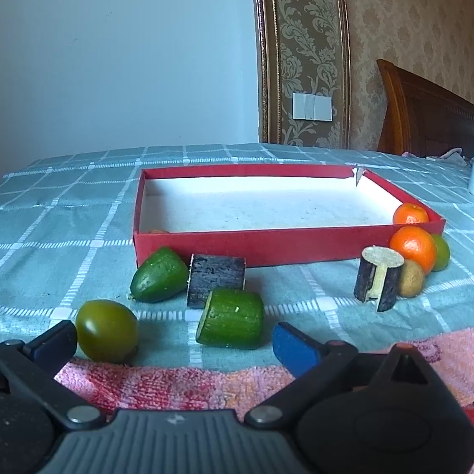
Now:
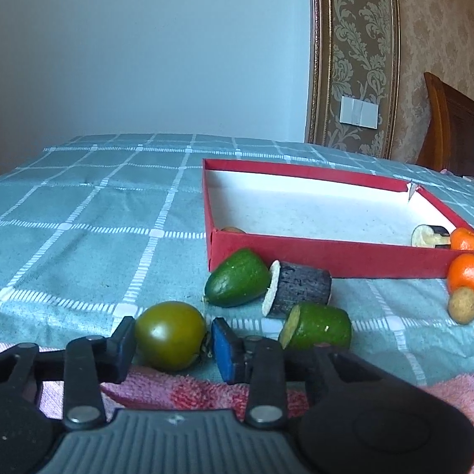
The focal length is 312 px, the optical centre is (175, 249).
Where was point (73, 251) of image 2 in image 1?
[22, 266]
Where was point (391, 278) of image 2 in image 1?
[327, 261]
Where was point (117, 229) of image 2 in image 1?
[62, 244]
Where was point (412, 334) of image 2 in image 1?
[346, 313]
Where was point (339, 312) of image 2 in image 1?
[250, 294]
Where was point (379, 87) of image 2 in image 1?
[331, 79]
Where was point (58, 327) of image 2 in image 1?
[5, 332]
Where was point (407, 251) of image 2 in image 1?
[340, 232]
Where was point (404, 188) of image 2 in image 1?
[350, 174]
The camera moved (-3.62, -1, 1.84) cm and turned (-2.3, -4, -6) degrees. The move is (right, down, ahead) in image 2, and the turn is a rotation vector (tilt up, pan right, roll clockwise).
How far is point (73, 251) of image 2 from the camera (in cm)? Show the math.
Same point in image 1: (22, 266)
Lens distortion: too large to triangulate
Estimated depth: about 24.6 cm
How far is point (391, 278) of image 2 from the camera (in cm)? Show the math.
Same point in image 1: (327, 261)
Lens distortion: too large to triangulate
Estimated depth: about 21.0 cm
